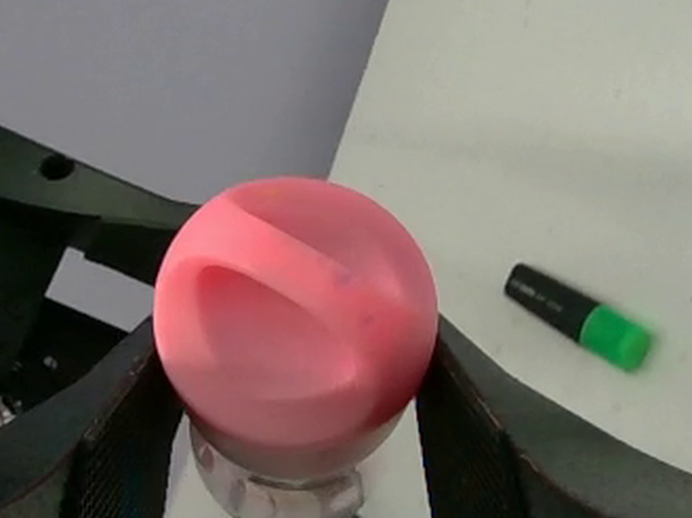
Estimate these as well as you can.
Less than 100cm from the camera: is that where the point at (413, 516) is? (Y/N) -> Y
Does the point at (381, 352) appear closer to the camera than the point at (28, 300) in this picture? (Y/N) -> Y
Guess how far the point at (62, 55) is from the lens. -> 65.0cm
